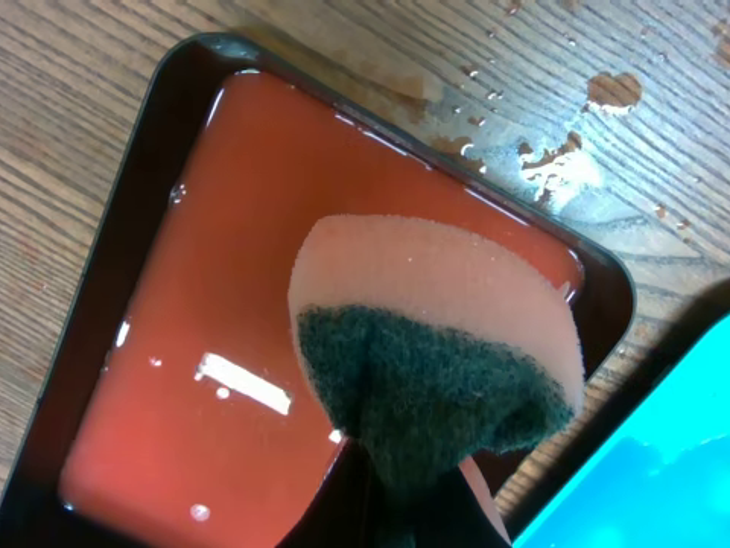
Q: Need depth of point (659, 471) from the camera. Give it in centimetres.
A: 23.2 centimeters
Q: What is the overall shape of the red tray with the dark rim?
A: Rectangular with rounded corners
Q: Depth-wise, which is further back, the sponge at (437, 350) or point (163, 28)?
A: point (163, 28)
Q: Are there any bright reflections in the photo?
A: Yes, light reflects brightly off the shiny red surface and the wet spots on the table.
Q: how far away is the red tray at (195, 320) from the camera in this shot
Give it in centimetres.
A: 23.4 centimeters
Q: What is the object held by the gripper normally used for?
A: Scrubbing and cleaning
